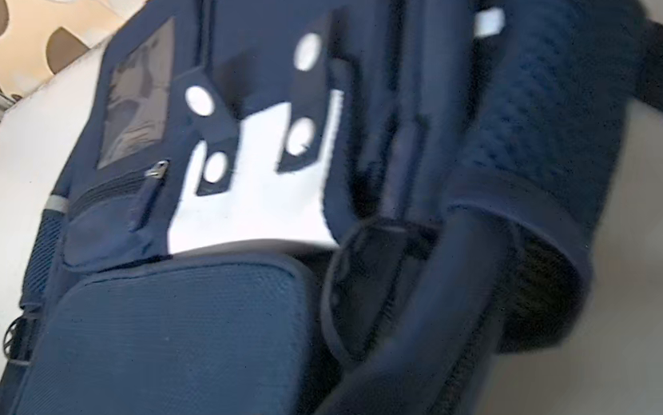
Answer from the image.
Ranking the spot at pixel <214, 286> and the spot at pixel <152, 272> by depth, the farther comes out as the spot at pixel <152, 272>.
Measured from the camera, the spot at pixel <279, 400> is 0.151 meters away.
Seen from the camera, the spot at pixel <208, 81> lies at a depth of 0.244 meters.
In this image, the depth of the spot at pixel <245, 170> is roughly 0.217 meters.
Measured from the camera, the farther of the spot at pixel <238, 335> and the spot at pixel <248, 96> is the spot at pixel <248, 96>.
